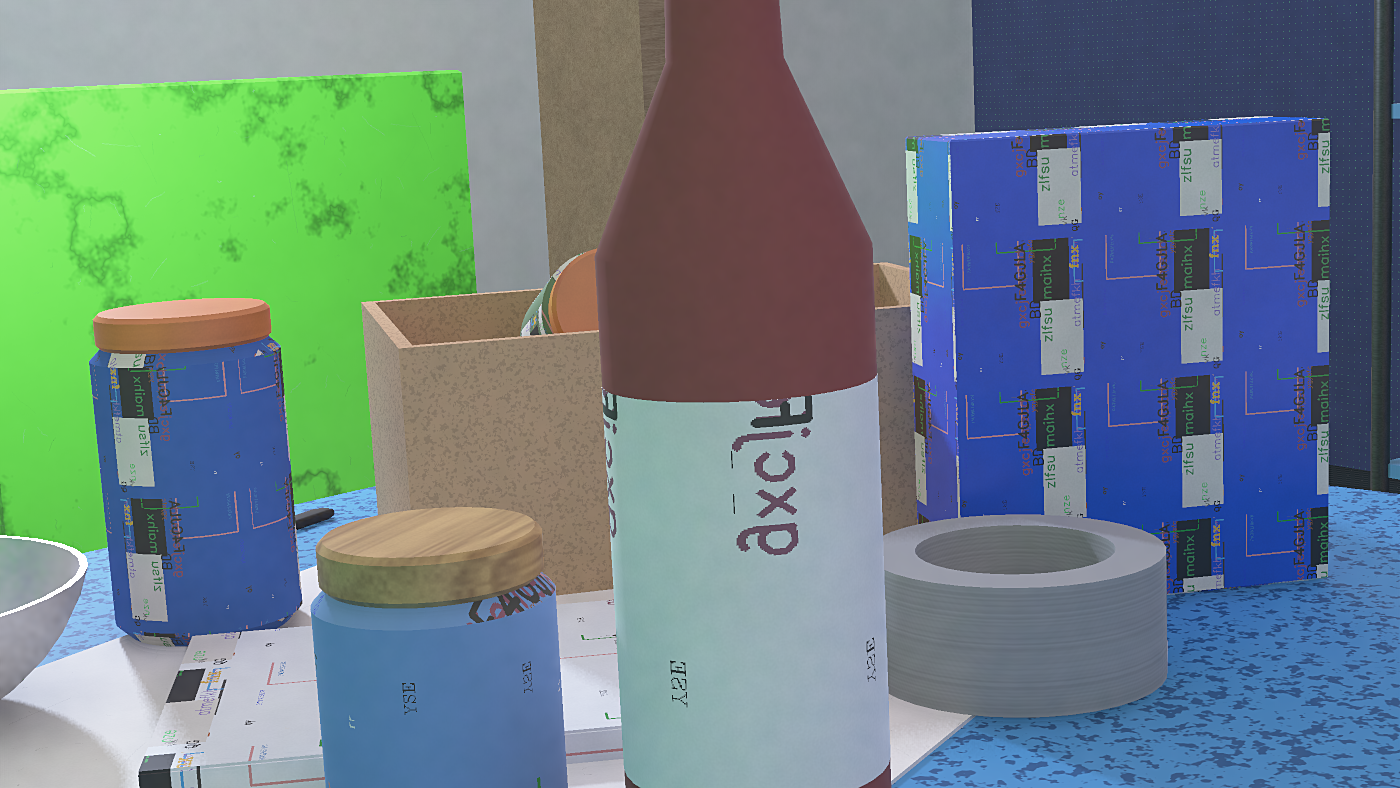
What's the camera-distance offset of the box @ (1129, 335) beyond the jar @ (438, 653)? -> That's about 26.8cm.
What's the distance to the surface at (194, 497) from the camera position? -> It's roughly 82.5cm from the lens.
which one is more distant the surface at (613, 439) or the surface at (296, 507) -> The surface at (296, 507).
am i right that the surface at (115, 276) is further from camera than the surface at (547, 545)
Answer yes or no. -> yes
